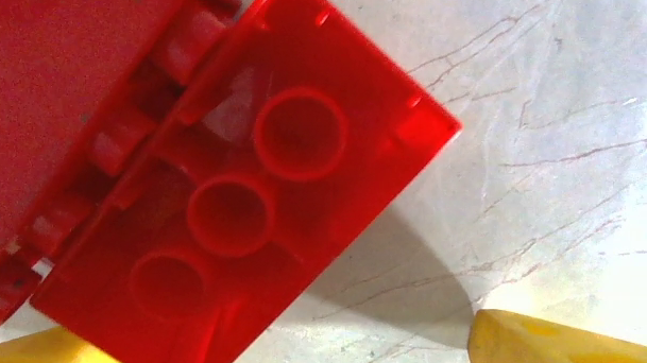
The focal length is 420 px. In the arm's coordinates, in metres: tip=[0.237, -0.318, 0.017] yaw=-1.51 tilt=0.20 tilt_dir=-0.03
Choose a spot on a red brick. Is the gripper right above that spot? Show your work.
Red brick: at (275, 214)
Where the gripper would land: (304, 332)
Gap right in the image ≈ -0.005 m
Gap up in the image ≈ 0.036 m
Image right, in the arm's axes = (cos(yaw), sin(yaw)) = (cos(-1.51), sin(-1.51)) = (0.061, -0.998)
Image up, in the arm's axes = (-sin(yaw), cos(yaw)) = (0.998, 0.061)
Move = gap right * image right + gap up * image up = -0.005 * (0.061, -0.998) + 0.036 * (0.998, 0.061) = (0.036, 0.007) m
Goal = tip + move = (0.237, -0.318) + (0.036, 0.007) = (0.273, -0.311) m
Length of the move = sqrt(0.036^2 + 0.007^2) = 0.037 m
Lined up (within 0.02 m)? 0.037 >= 0.02, so no
